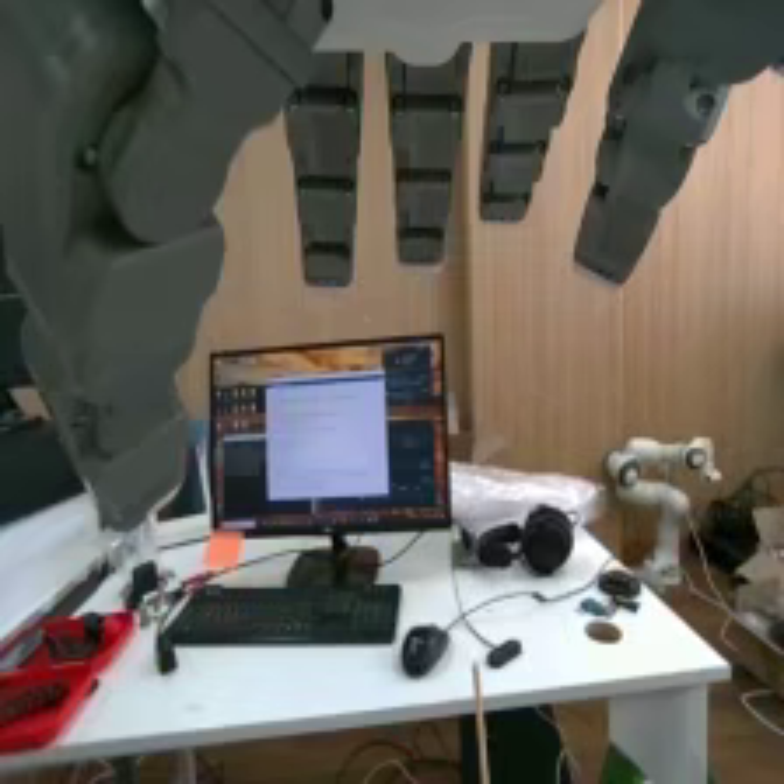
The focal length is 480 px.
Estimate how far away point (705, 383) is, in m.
2.70
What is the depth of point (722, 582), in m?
2.52
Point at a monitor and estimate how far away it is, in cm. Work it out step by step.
Location: (337, 439)
Opposite edges: (210, 465), (444, 455)
Size in pixels = sqrt((444 - 210)**2 + (465 - 455)**2) = 234 px
True size ~ 52.1 cm
Distance from the camera = focal length * true size / size in pixels = 480 * 52.1 / 234 = 106.9 cm
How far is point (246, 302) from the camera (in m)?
2.63
